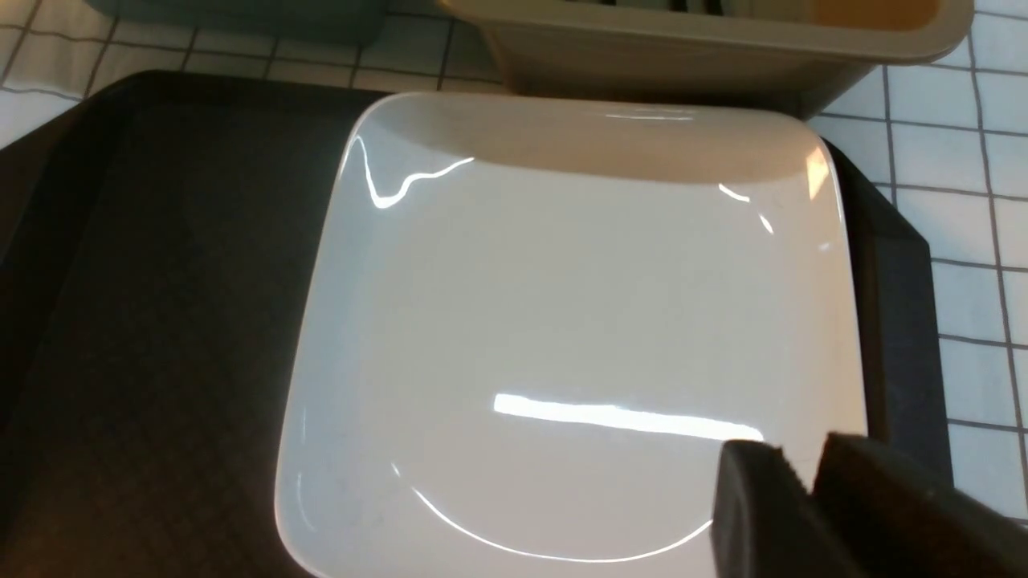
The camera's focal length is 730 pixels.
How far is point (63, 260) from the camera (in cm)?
34.5
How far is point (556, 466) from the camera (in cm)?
31.0
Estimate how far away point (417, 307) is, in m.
0.339
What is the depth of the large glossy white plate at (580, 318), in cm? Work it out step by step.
Actual size ≈ 24.4 cm
Edges: (301, 335), (857, 335)
Apparent size = 857 − 301 = 556 px
Depth = focal length × actual size ÷ apparent size = 730 × 24.4 ÷ 556 = 32.0 cm
